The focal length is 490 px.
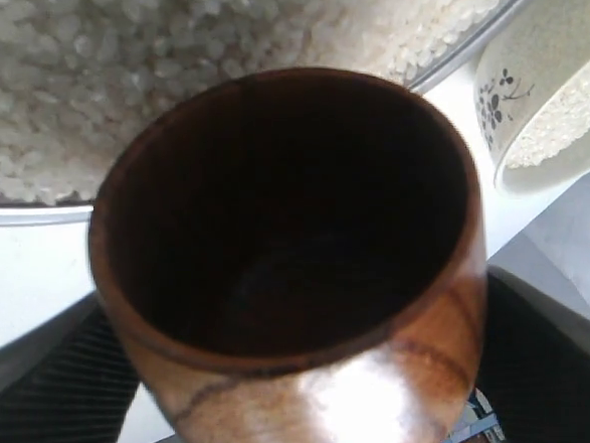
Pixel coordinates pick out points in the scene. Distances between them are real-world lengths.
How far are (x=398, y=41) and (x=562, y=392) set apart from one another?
93mm

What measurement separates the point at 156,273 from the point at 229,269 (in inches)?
1.07

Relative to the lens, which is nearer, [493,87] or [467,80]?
[493,87]

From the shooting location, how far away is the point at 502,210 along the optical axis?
0.447 meters

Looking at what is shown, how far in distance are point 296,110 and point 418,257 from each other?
0.152 ft

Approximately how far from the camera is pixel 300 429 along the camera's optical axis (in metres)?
0.073

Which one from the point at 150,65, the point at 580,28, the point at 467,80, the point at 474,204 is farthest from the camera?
the point at 467,80

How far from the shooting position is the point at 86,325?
92 mm

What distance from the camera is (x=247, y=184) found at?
0.119 m

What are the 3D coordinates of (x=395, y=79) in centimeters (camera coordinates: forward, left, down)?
(14.9, -3.1, -4.3)

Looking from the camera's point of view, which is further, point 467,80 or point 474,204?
point 467,80

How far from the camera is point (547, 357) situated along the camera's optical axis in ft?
0.283

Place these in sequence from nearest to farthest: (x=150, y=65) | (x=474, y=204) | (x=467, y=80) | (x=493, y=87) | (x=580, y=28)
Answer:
(x=474, y=204) < (x=150, y=65) < (x=580, y=28) < (x=493, y=87) < (x=467, y=80)

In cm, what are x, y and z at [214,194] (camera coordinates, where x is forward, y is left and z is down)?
(11.5, 1.9, -0.6)

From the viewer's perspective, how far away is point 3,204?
4.71 inches

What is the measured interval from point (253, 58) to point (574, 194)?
62.3cm

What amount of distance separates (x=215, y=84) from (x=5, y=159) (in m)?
0.049

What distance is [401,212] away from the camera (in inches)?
4.63

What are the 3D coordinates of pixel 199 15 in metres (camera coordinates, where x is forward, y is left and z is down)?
(0.100, 0.020, -0.042)

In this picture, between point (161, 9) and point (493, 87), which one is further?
point (493, 87)

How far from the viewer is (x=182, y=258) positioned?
114 mm

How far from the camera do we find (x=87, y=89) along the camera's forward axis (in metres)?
0.103
